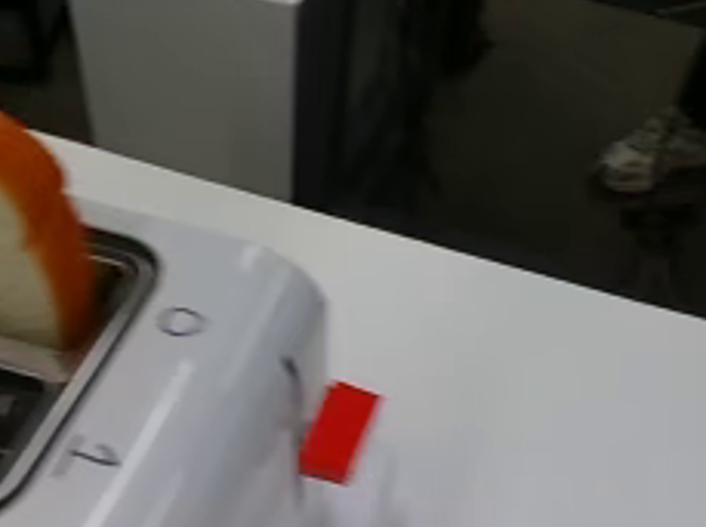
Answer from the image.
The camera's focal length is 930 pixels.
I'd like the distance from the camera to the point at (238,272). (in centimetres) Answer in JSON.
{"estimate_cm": 31.1}
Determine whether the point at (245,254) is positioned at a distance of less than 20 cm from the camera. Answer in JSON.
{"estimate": false}
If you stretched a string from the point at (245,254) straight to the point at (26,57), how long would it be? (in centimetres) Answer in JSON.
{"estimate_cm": 190.6}
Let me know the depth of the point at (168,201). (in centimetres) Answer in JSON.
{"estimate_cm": 66.0}
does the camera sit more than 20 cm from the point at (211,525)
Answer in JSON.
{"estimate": true}
